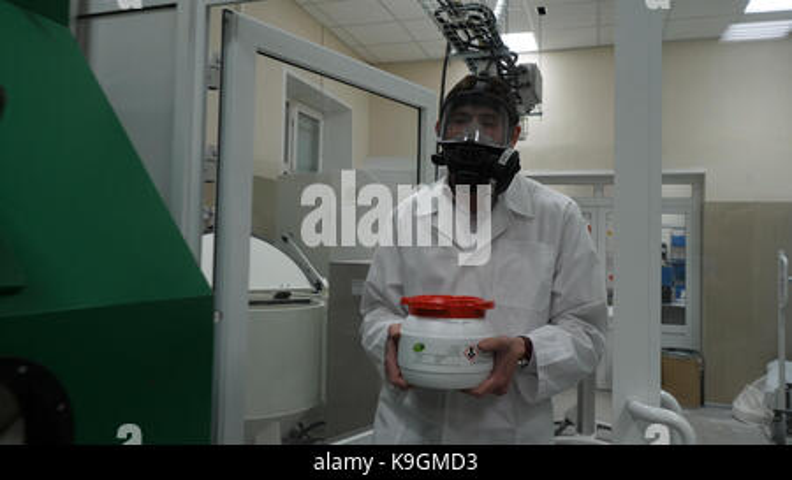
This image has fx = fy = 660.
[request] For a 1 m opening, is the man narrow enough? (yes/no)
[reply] Yes
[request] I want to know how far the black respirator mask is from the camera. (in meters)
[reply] About 1.75 m
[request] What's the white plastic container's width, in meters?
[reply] About 0.20 m
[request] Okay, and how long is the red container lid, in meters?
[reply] About 0.21 m
